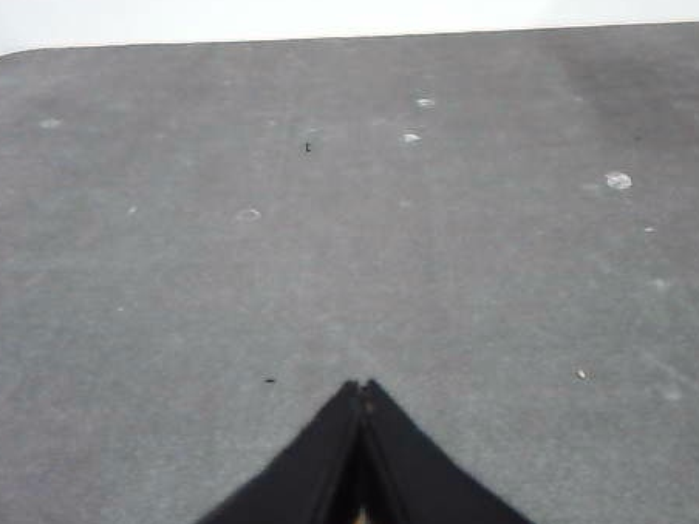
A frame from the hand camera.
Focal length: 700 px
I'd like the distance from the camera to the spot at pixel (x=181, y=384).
31 cm
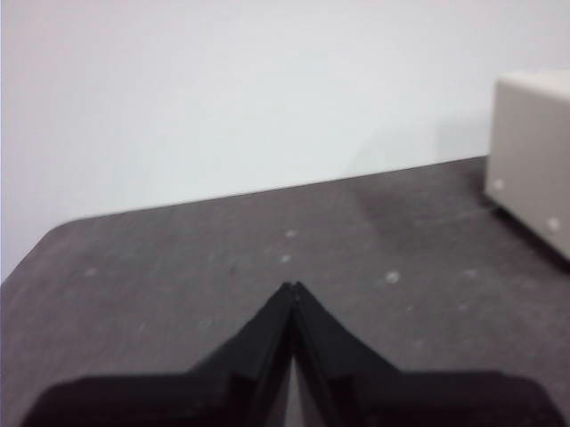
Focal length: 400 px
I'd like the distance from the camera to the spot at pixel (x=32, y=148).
71 cm
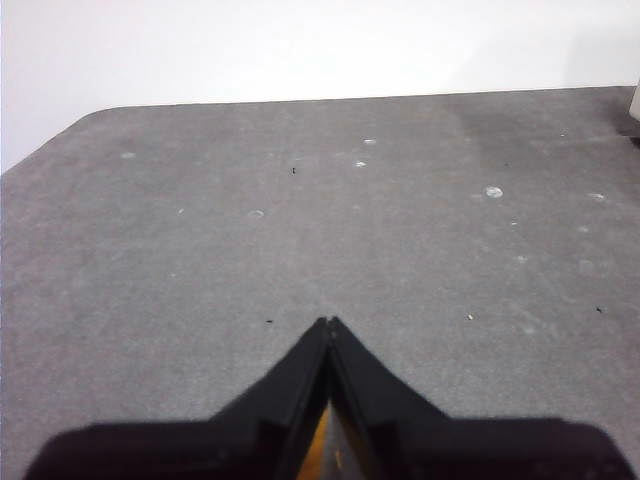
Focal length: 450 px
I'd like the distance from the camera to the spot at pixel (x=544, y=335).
29 cm
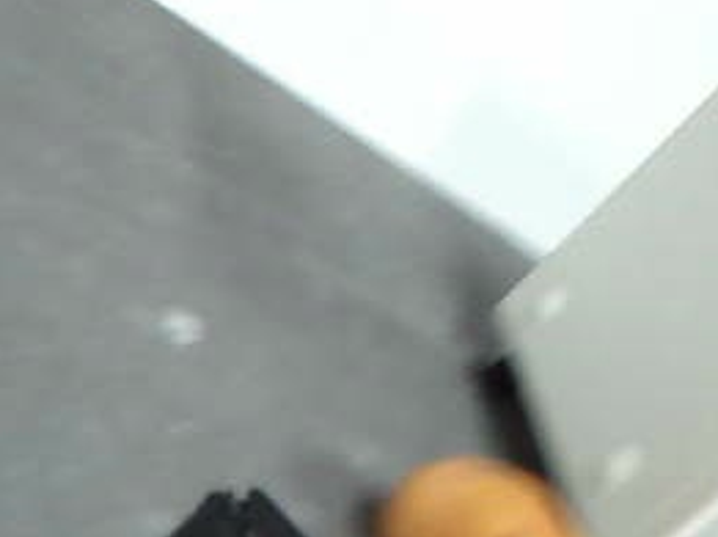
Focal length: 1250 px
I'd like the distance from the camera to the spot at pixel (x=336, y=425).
51 cm
